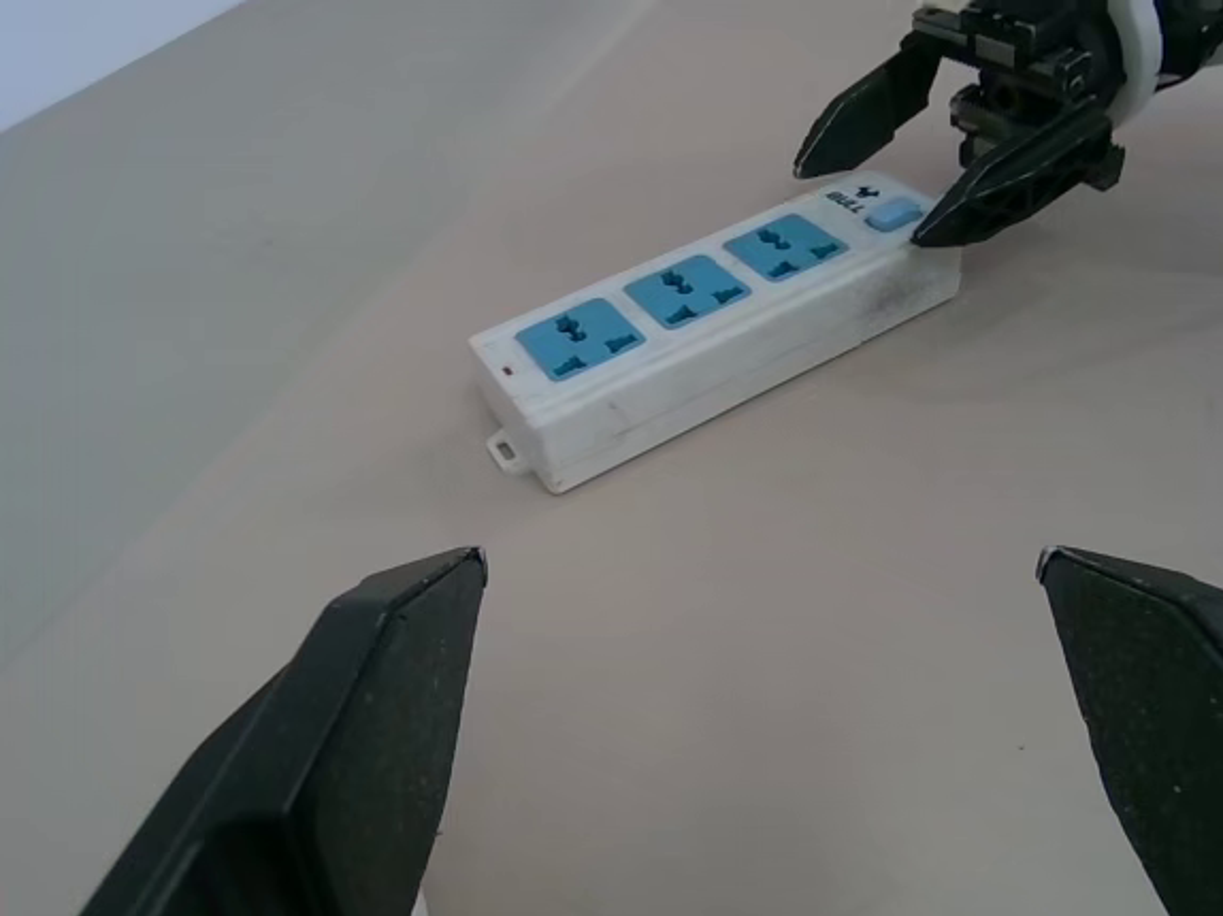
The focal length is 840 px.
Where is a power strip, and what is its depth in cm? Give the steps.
Pixel: (655, 350)
Endpoints: (498, 423), (911, 244)
Span in pixels = √((911 - 498)² + (423 - 244)²) = 450 px
Actual span ≈ 15.3 cm
Depth = focal length · actual span / span in pixels = 840 · 15.3 / 450 = 28.6 cm
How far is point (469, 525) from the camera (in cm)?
26.8
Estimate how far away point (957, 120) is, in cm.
33.7
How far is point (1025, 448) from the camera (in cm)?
26.1
